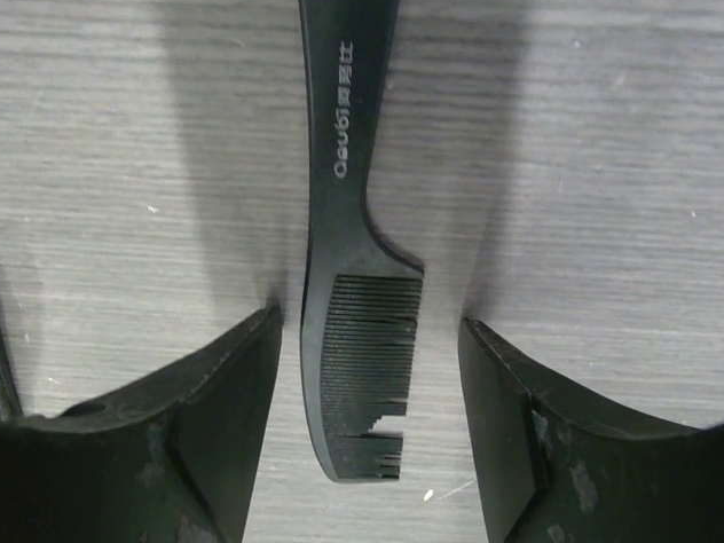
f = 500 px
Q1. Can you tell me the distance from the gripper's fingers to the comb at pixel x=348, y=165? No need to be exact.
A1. ~0.05 m

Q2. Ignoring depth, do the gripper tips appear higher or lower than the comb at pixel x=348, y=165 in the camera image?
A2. lower

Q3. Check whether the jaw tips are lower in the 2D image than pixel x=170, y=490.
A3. no

